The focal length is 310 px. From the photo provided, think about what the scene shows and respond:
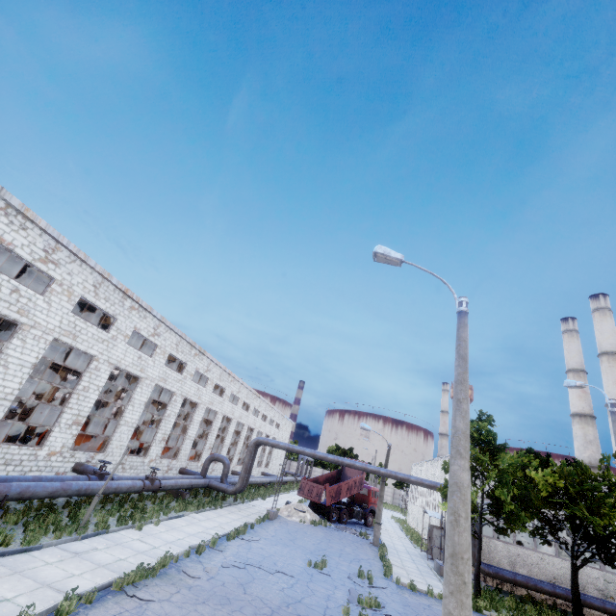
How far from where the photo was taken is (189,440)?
29.2 metres

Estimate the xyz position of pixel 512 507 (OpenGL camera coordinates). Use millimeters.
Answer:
(11185, -10922, -16844)

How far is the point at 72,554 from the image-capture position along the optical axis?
396 inches

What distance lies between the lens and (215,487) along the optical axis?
24.6 metres

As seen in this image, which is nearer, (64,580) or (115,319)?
(64,580)

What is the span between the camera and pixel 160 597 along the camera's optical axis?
29.5ft

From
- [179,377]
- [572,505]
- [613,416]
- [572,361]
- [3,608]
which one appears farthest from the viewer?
[572,361]

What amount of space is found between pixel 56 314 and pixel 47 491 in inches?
325

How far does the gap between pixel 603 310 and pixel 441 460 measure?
30.8 meters

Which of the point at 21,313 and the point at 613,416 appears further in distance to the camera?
the point at 21,313

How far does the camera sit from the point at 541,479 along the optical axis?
674 inches

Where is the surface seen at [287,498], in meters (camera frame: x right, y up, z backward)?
(-2.54, -23.30, -37.75)

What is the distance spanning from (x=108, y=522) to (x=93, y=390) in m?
7.70

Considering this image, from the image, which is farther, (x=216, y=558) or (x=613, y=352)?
(x=613, y=352)

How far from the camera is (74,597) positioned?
7332 millimetres

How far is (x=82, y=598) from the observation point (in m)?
7.47

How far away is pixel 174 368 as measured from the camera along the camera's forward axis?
1495 inches

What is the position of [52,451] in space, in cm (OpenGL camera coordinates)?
(-1375, -775, -1658)

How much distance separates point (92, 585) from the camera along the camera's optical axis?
28.0 ft

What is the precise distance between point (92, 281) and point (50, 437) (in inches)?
338

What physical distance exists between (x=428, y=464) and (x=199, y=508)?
26.5 m

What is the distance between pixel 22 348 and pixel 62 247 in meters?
5.18

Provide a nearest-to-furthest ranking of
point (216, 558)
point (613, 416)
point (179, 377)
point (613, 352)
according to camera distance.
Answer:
point (613, 416) < point (216, 558) < point (179, 377) < point (613, 352)
